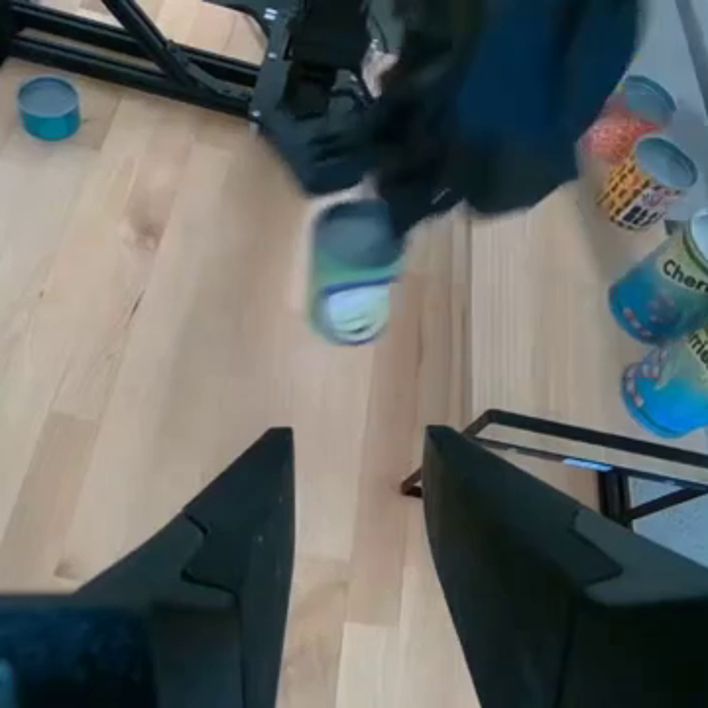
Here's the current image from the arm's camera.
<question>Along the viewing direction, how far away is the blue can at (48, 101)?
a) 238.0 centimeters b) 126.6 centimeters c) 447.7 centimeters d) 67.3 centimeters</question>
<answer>d) 67.3 centimeters</answer>
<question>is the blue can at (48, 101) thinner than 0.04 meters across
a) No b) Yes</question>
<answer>a) No</answer>
